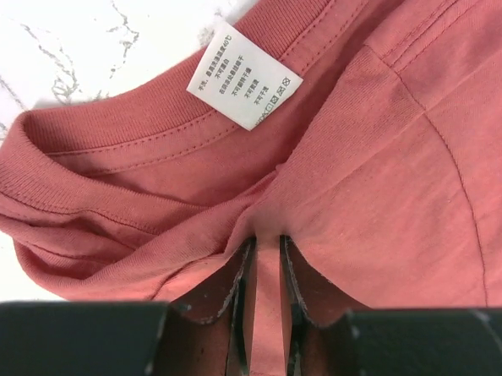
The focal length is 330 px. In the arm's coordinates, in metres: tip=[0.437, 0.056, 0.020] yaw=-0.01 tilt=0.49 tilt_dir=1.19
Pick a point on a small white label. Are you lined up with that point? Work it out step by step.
Small white label: at (237, 79)
Going straight down, the gripper lands at: (265, 243)
Gap right in the image: about -0.010 m
Gap up in the image: about 0.071 m
Image right, in the arm's axes = (cos(yaw), sin(yaw)) = (cos(-0.01), sin(-0.01)) = (1.000, -0.010)
Image up, in the arm's axes = (-sin(yaw), cos(yaw)) = (0.010, 1.000)
Move = gap right * image right + gap up * image up = -0.010 * (1.000, -0.010) + 0.071 * (0.010, 1.000) = (-0.009, 0.071) m
Goal = tip + move = (0.437, 0.056) + (-0.009, 0.071) = (0.428, 0.127) m
Length of the move = sqrt((-0.009)^2 + 0.071^2) = 0.072 m
Lined up (within 0.02 m)? 0.072 >= 0.02, so no
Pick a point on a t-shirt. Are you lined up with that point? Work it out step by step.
T-shirt: at (394, 166)
Going straight down, the gripper lands at: (265, 243)
Gap right in the image: about 0.057 m
Gap up in the image: about 0.034 m
Image right, in the arm's axes = (cos(yaw), sin(yaw)) = (cos(-0.01), sin(-0.01)) = (1.000, -0.010)
Image up, in the arm's axes = (-sin(yaw), cos(yaw)) = (0.010, 1.000)
Move = gap right * image right + gap up * image up = 0.057 * (1.000, -0.010) + 0.034 * (0.010, 1.000) = (0.057, 0.033) m
Goal = tip + move = (0.437, 0.056) + (0.057, 0.033) = (0.494, 0.089) m
Length of the move = sqrt(0.057^2 + 0.033^2) = 0.066 m
Lined up (within 0.02 m)? 0.066 >= 0.02, so no
